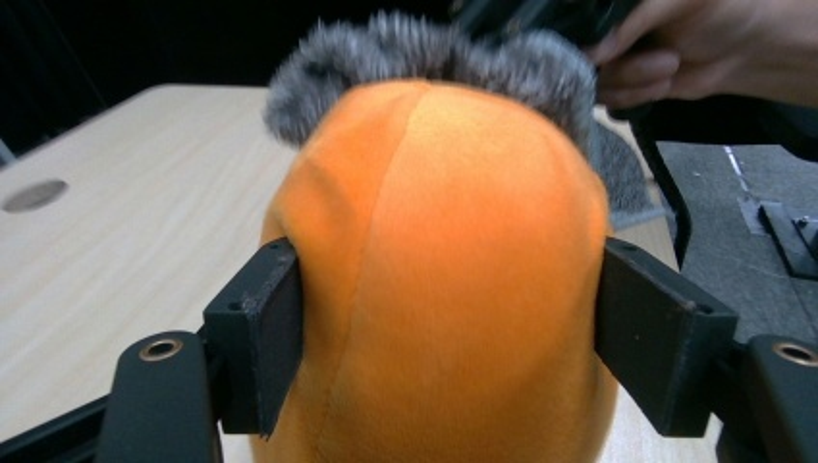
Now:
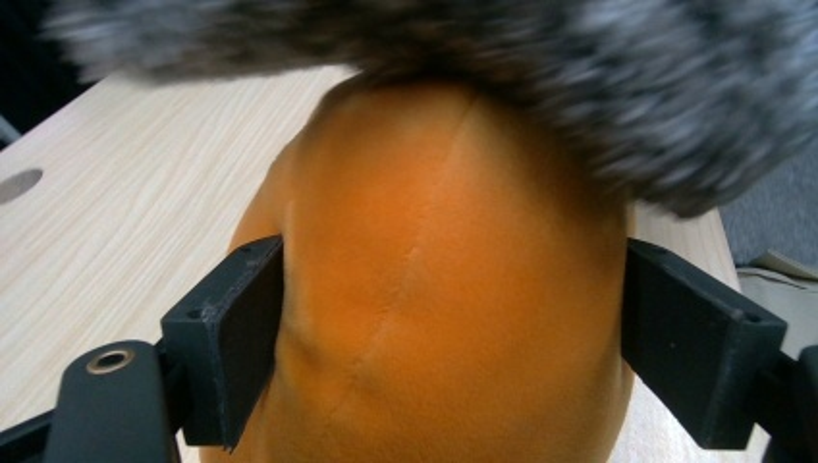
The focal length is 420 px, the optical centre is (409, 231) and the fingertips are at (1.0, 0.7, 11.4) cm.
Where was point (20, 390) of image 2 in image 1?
[53, 392]
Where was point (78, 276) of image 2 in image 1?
[109, 288]
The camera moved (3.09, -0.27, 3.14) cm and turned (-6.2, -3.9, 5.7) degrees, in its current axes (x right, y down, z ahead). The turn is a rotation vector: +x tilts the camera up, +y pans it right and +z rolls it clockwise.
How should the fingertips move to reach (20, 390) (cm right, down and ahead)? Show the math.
In image 1: (53, 392)
Lens distortion: small
Corrected for the turn = (53, 392) rotated by (6.2, 3.9, -5.7) degrees = (125, 365)
Disparity in x = 125 − 20 = 105 px
Pixels from centre = 125 − 409 = -284 px
Depth = (focal length × move right − pixels from centre × move ahead) ÷ disparity = (420 × 3.09 − (-284) × 3.14) ÷ 105 = (1297.8 − (-891.76)) ÷ 105 = 2189.56 ÷ 105 = 20.9 cm
Right of the camera ≈ -19.5 cm
Down from the camera ≈ 8.0 cm
From the fingertips = (right, down, depth) − fingertips = (-19.5, 8.0, 20.9) − (1.0, 0.7, 11.4) = (-20.5, 7.3, 9.5) cm
Would closing now pinch that exact spot? no
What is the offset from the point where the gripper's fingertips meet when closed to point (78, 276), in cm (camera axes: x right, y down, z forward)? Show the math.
In image 1: (109, 288)
Lens distortion: small
Corrected for the turn = (109, 288) rotated by (6.2, 3.9, -5.7) degrees = (158, 267)
Disparity in x = 158 − 78 = 80 px
Pixels from centre = 158 − 409 = -251 px
Depth = (focal length × move right − pixels from centre × move ahead) ÷ disparity = (420 × 3.09 − (-251) × 3.14) ÷ 80 = (1297.8 − (-788.14)) ÷ 80 = 2085.94 ÷ 80 = 26.1 cm
Right of the camera ≈ -20.8 cm
Down from the camera ≈ 2.8 cm
From the fingertips = (right, down, depth) − fingertips = (-20.8, 2.8, 26.1) − (1.0, 0.7, 11.4) = (-21.8, 2.1, 14.7) cm
Would closing now pinch that exact spot? no
